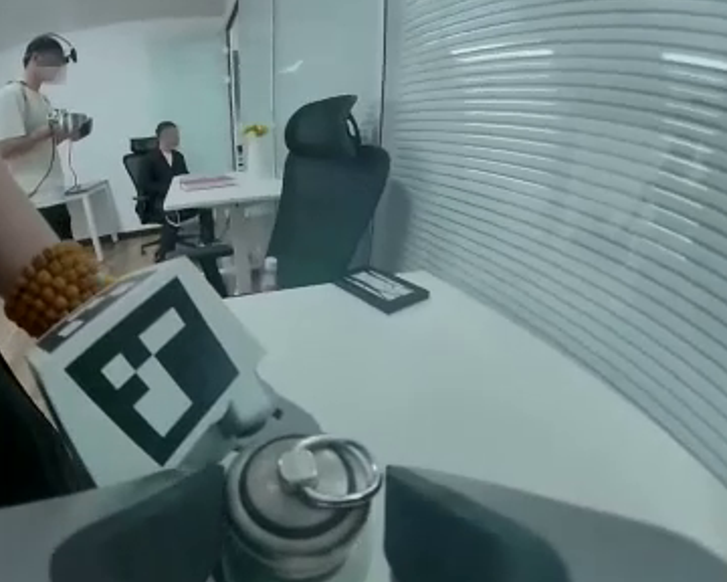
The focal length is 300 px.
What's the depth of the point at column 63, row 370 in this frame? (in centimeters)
6.3 cm
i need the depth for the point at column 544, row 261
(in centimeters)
47.7 cm
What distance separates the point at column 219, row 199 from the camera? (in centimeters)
107.9 cm
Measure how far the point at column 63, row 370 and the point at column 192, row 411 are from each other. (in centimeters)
5.1 cm
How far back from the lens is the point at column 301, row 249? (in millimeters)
908 mm
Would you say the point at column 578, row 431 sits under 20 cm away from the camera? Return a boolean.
false
